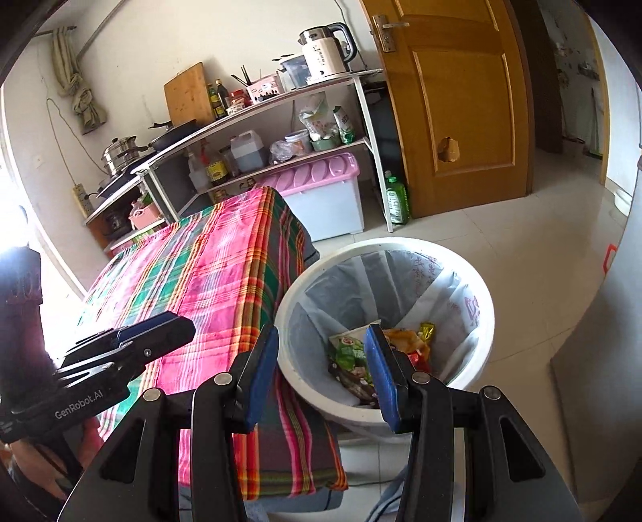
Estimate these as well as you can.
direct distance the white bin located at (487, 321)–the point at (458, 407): 18 centimeters
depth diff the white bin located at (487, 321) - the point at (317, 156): -104 centimeters
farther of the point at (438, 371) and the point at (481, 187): The point at (481, 187)
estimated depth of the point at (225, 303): 27 centimeters
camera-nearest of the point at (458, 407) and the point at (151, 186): The point at (458, 407)
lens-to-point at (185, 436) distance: 15 centimeters
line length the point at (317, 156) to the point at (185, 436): 132 centimeters
